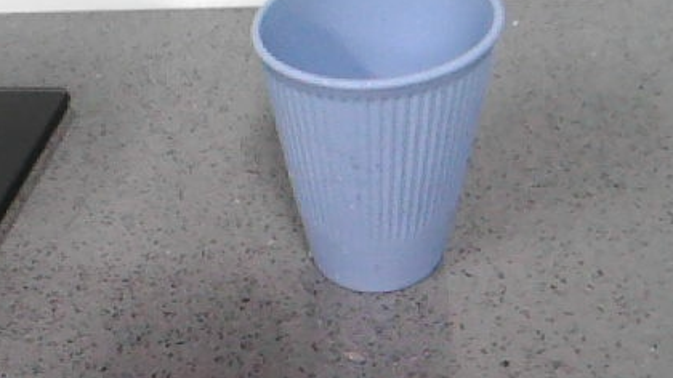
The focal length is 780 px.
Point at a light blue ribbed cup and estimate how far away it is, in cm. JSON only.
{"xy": [372, 47], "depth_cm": 30.5}
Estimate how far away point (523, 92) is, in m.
0.405
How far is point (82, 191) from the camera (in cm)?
39.5
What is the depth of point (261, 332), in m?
0.314
